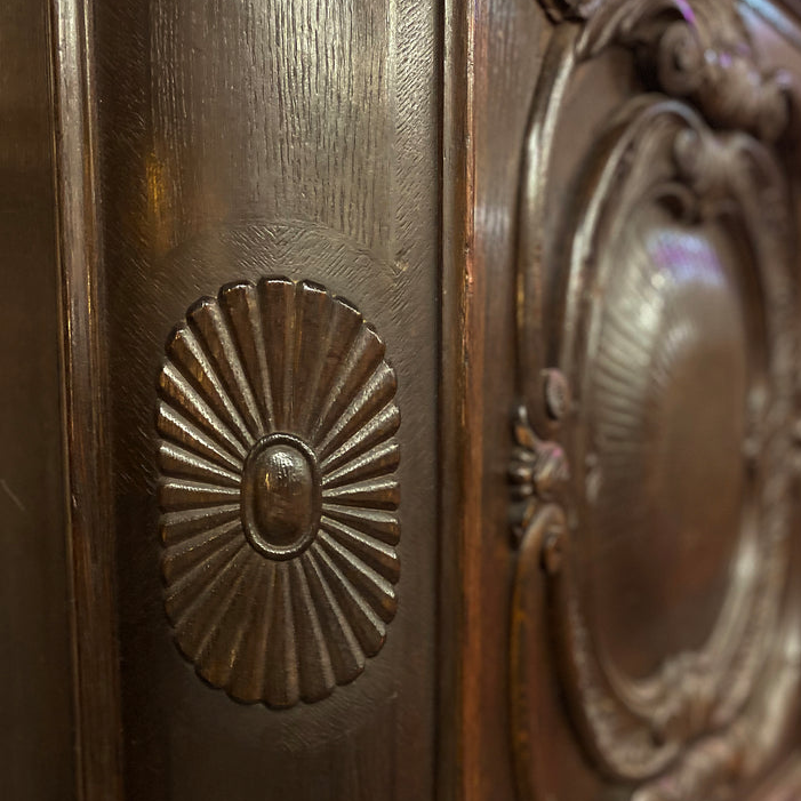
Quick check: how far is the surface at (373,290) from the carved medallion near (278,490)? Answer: About 6.9 centimeters.
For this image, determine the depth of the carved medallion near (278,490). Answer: About 38.0 centimeters.
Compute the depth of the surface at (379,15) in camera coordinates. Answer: About 38.4 centimeters.
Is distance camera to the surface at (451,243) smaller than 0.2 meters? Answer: No.
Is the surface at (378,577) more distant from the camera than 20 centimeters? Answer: Yes.
